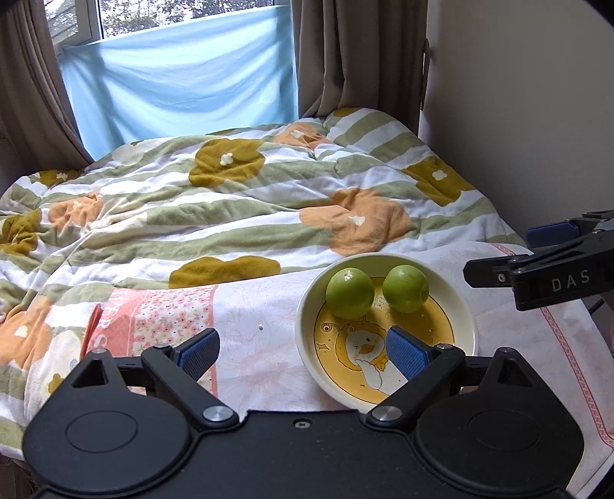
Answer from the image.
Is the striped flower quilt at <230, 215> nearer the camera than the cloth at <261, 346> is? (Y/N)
N
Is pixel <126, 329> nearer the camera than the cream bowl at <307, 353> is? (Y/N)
N
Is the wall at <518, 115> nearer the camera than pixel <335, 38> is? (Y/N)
Y
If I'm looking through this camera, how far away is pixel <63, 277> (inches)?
24.4 inches or so.
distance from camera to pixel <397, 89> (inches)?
Depth: 44.9 inches.
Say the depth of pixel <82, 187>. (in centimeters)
I'd estimate 87.0 centimeters.
